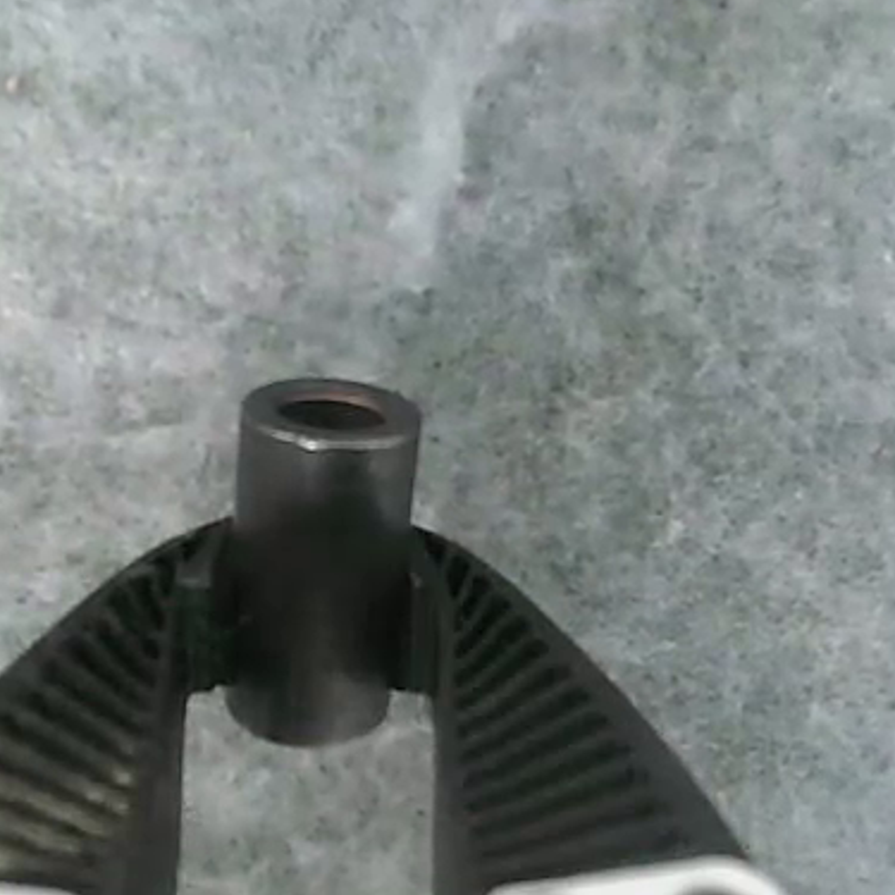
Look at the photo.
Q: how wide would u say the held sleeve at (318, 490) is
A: Approx. 0.020 m
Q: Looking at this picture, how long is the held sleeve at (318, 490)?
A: Approx. 0.040 m
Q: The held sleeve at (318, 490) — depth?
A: Approx. 0.110 m
